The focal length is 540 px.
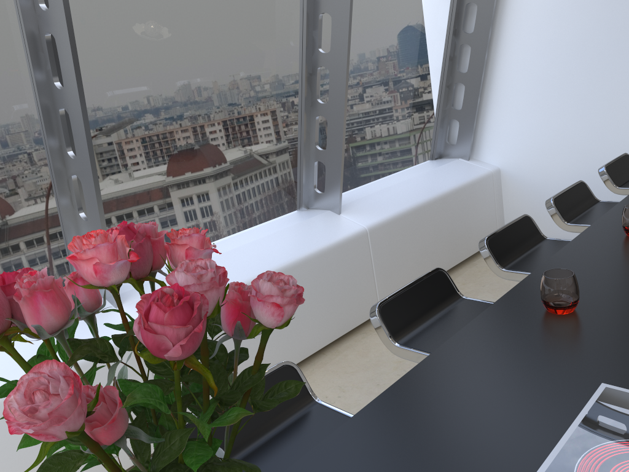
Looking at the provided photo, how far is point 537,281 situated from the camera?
1672 millimetres

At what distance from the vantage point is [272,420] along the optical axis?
138 centimetres

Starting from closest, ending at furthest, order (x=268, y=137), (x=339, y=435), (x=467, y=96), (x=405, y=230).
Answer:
(x=339, y=435) < (x=268, y=137) < (x=405, y=230) < (x=467, y=96)

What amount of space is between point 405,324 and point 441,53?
312 centimetres

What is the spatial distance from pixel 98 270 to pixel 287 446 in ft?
3.02

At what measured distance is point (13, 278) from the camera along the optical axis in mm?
536

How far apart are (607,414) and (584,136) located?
3.34 meters

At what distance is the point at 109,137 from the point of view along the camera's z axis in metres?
2.57

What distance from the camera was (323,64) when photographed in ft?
10.6

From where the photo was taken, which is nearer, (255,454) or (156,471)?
(156,471)

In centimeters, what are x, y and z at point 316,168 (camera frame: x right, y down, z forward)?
(1, -44, 358)

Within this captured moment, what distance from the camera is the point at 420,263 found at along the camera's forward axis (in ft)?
12.5

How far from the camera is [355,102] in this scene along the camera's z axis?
12.3 ft

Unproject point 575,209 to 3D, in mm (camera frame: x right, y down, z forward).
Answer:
(1243, -127, 2591)

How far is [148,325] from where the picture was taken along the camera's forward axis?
453mm

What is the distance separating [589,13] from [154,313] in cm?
404

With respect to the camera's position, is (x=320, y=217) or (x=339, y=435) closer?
(x=339, y=435)

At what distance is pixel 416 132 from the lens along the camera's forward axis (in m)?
4.39

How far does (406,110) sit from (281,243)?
5.57 feet

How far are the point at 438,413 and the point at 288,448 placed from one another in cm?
38

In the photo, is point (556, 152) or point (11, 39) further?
point (556, 152)

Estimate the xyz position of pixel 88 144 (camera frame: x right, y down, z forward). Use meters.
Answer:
(-0.91, -0.37, 2.19)

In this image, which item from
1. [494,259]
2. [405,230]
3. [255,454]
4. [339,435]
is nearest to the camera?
[339,435]
